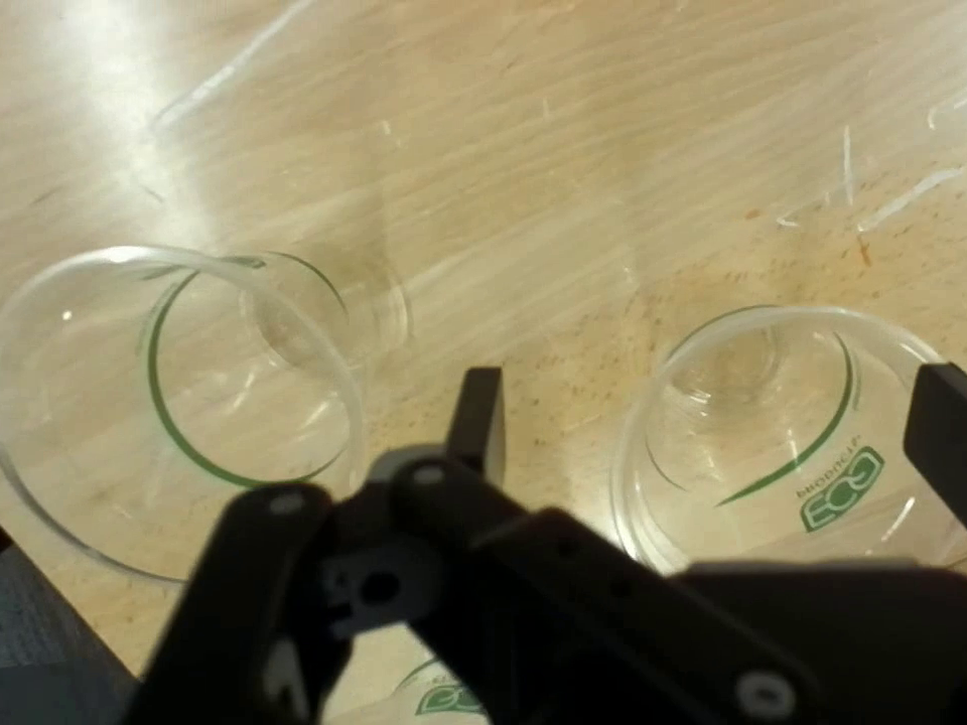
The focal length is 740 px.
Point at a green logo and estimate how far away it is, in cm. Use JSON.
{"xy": [839, 496], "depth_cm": 32.2}
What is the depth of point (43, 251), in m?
0.291
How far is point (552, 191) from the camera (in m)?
0.283
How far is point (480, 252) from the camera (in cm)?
29.0
